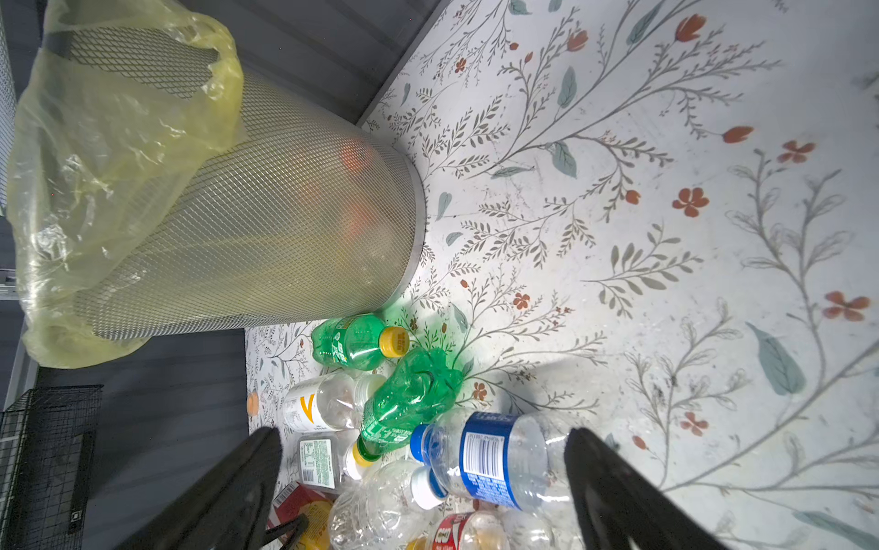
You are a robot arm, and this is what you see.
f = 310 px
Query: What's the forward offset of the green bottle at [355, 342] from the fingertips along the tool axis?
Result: Approximately 0.216 m.
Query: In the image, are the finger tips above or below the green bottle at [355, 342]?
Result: Below.
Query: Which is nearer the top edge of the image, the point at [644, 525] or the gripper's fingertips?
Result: The gripper's fingertips.
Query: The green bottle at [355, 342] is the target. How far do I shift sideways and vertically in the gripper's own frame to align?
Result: Left 0.074 m / down 0.139 m.
